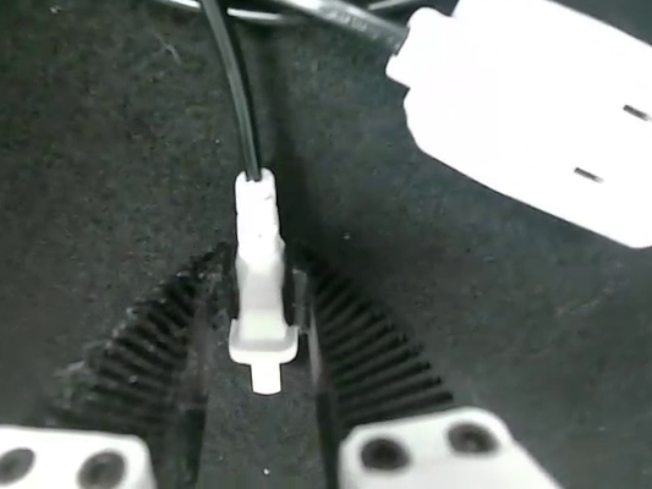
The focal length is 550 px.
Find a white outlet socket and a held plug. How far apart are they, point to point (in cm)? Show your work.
White outlet socket: at (553, 136), depth ≈ 9.3 cm
Held plug: at (261, 281), depth ≈ 11.9 cm
Gap in the image plane ≈ 5.8 cm
Depth gap = 11.9 - 9.3 = 2.6 cm
Total distance = √(gap in the image plane² + depth gap²) = √(5.8² + 2.6²) = 6.4 cm
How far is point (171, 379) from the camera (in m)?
0.09
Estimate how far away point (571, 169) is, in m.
0.10
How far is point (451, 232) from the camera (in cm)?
12.5
